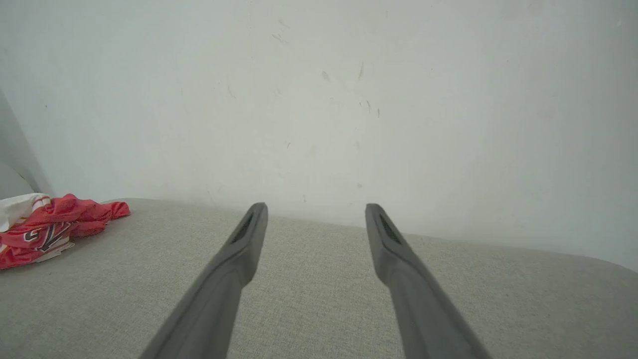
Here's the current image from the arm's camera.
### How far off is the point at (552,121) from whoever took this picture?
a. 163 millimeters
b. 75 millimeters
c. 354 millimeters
c

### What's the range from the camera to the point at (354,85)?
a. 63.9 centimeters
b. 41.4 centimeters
b

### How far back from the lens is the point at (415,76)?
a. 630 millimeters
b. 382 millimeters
b

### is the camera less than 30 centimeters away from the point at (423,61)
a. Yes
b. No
b

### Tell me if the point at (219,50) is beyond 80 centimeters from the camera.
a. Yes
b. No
b

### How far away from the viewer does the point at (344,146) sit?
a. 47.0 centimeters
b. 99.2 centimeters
a

